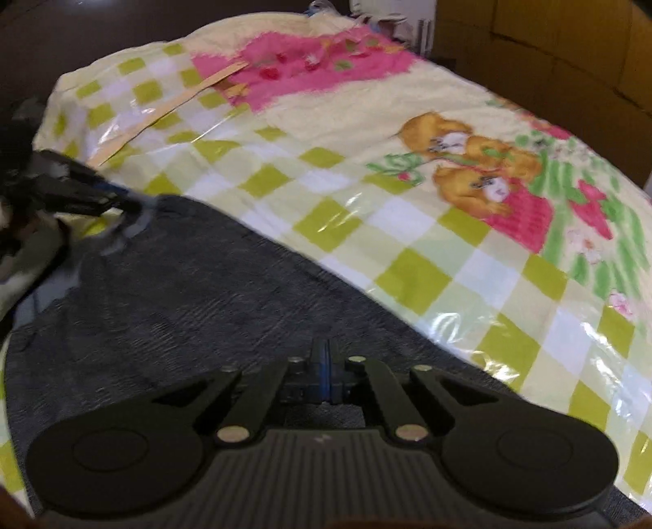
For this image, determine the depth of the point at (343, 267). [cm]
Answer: The distance between the lens and the point at (343, 267) is 28.7 cm.
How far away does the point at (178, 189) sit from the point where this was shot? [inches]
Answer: The camera sees the point at (178, 189) at a depth of 14.7 in.
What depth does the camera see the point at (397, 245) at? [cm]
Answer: Relative to the camera, the point at (397, 245) sits at a depth of 30.3 cm.
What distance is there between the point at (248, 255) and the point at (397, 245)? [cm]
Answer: A straight line from the point at (248, 255) to the point at (397, 245) would be 14.9 cm long.
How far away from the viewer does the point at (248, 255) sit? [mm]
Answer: The camera sees the point at (248, 255) at a depth of 289 mm.
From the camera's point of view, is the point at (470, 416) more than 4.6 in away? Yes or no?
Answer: No.
